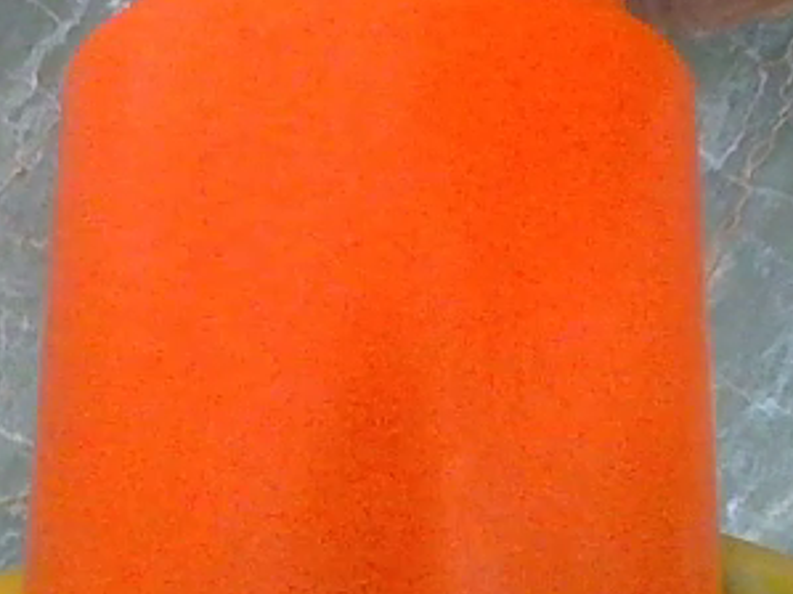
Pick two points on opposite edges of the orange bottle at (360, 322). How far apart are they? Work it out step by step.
True size: about 4.6 cm
Opposite edges: (46, 322), (704, 322)
Size in pixels = 704 - 46 = 658 px
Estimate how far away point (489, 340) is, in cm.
6.3
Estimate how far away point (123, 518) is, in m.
0.06
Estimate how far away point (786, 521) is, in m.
0.15
